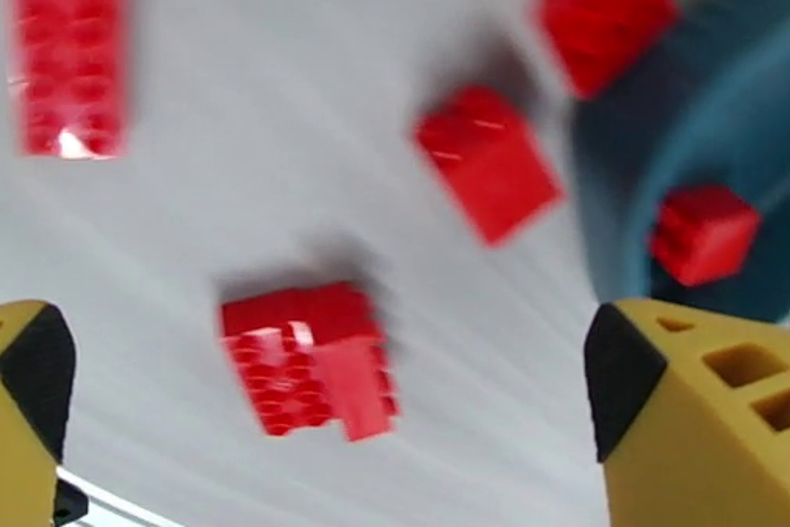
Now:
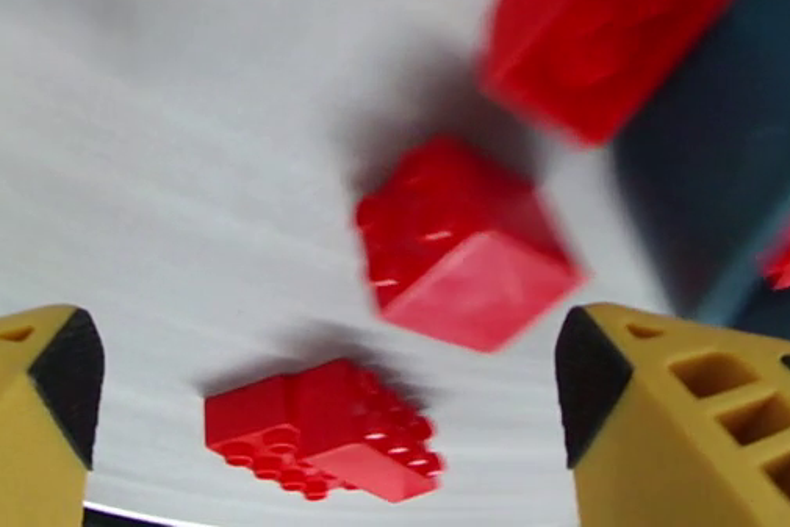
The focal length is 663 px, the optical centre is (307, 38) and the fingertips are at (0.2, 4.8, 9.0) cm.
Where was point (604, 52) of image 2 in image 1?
[592, 38]
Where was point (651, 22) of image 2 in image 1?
[619, 29]
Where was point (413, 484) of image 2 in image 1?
[373, 425]
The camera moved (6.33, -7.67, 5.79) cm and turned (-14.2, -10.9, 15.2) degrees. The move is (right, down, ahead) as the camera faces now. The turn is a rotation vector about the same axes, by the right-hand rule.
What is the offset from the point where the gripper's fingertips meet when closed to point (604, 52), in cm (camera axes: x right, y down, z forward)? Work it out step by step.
Same point in image 1: (592, 38)
Lens distortion: small
With the camera's turn undone = (592, 38) rotated by (14.2, 10.9, -15.2) degrees = (739, -245)
Disparity in y = -245 - 52 = -297 px
Pixels from centre = -245 - 38 = -283 px
Depth = (focal length * move down - pixels from centre * move ahead) / disparity = (663 * (-7.67) - (-283) * 5.79) / (-297) = (-5085.21 - (-1638.57)) / (-297) = -3446.64 / (-297) = 11.6 cm
Right of the camera ≈ 5.6 cm
Down from the camera ≈ 0.3 cm
From the fingertips = (right, down, depth) - fingertips = (5.6, 0.3, 11.6) - (0.2, 4.8, 9.0) = (5.4, -4.5, 2.6) cm
Would closing now pinch that exact spot? no
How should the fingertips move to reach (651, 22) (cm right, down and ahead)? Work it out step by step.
Same point in image 1: (619, 29)
Lens distortion: small
With the camera's turn undone = (619, 29) rotated by (14.2, 10.9, -15.2) degrees = (773, -267)
Disparity in y = -267 - 22 = -289 px
Pixels from centre = -267 - 38 = -305 px
Depth = (focal length * move down - pixels from centre * move ahead) / disparity = (663 * (-7.67) - (-305) * 5.79) / (-289) = (-5085.21 - (-1765.95)) / (-289) = -3319.26 / (-289) = 11.5 cm
Right of the camera ≈ 6.7 cm
Down from the camera ≈ -0.3 cm
From the fingertips = (right, down, depth) - fingertips = (6.7, -0.3, 11.5) - (0.2, 4.8, 9.0) = (6.5, -5.1, 2.5) cm
Would closing now pinch that exact spot? no
